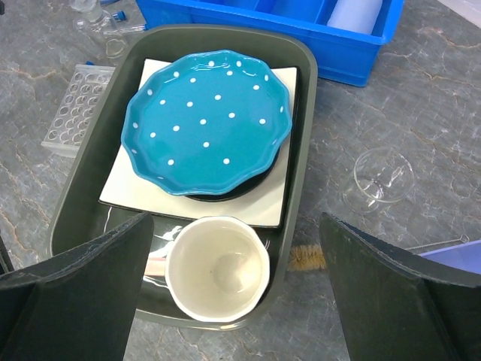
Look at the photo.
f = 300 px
Operator: Can you estimate how wide the blue dotted plate actually is in inches? Roughly is fine.
Robot: 8
Operator: How far does the camera sit from the white squeeze bottle at pixel column 355, row 15 in inches? Roughly is fine.
Robot: 15
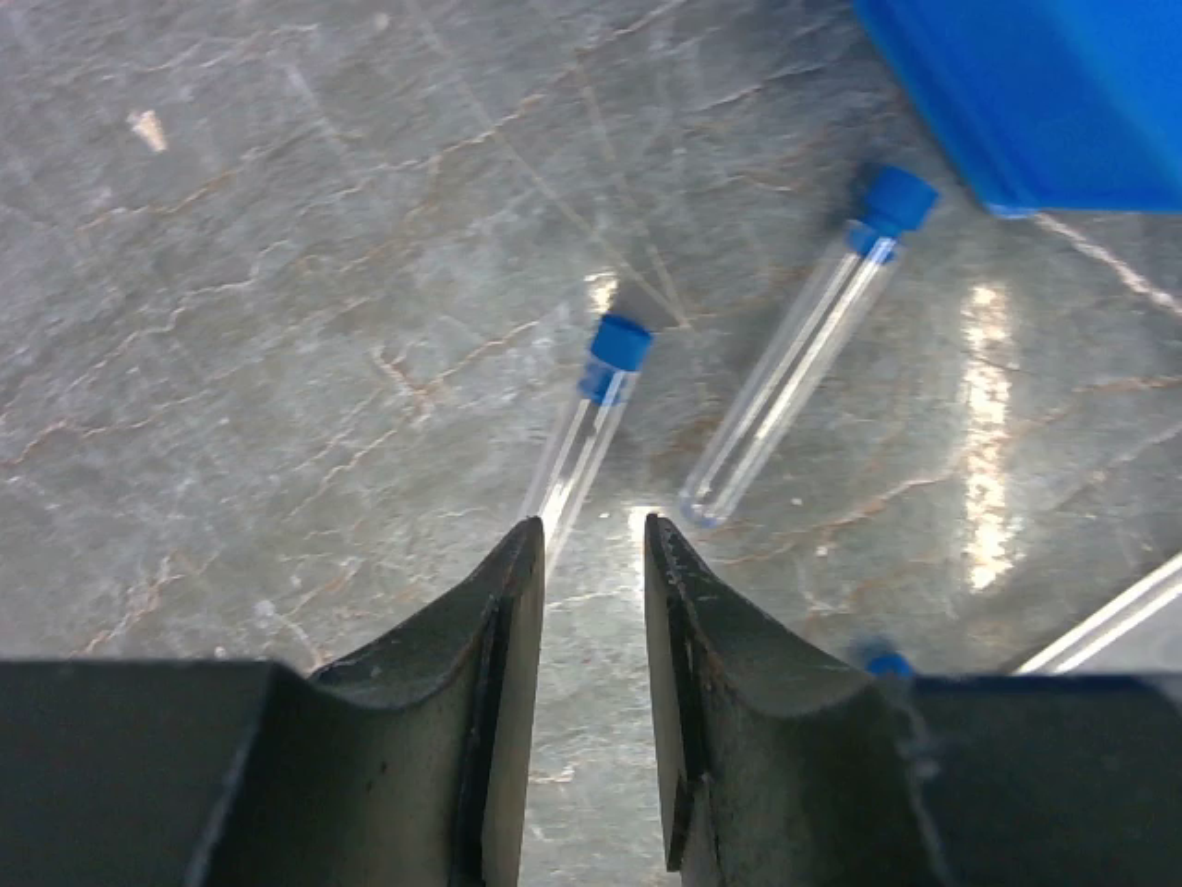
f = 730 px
Operator: How far does the camera sit from the blue cap at pixel column 900, row 198 in inches? Roughly is fine.
Robot: 6
